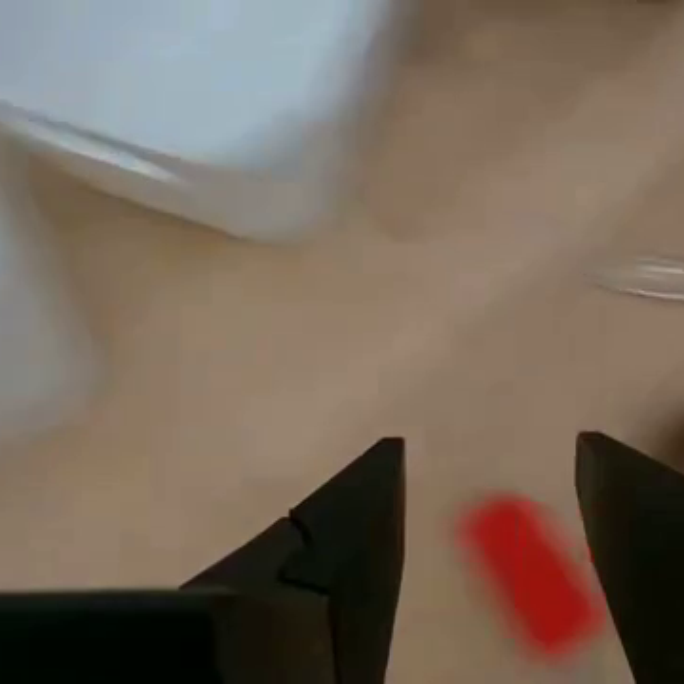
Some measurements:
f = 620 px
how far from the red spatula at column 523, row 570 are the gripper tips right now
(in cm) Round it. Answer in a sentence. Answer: That's about 14 cm.
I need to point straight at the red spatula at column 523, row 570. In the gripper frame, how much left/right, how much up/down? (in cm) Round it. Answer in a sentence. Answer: You'd move 2 cm right and 10 cm down.
